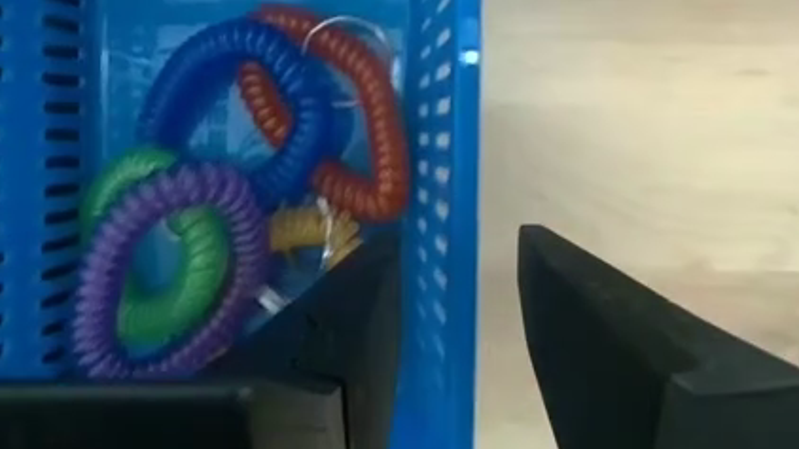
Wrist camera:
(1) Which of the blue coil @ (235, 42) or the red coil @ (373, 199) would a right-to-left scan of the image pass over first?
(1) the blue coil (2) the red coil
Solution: (2)
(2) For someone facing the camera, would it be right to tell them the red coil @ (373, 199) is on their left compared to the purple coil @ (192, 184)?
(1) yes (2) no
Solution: (1)
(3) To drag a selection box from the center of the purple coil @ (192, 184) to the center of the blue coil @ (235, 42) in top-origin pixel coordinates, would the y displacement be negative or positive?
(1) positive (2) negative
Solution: (2)
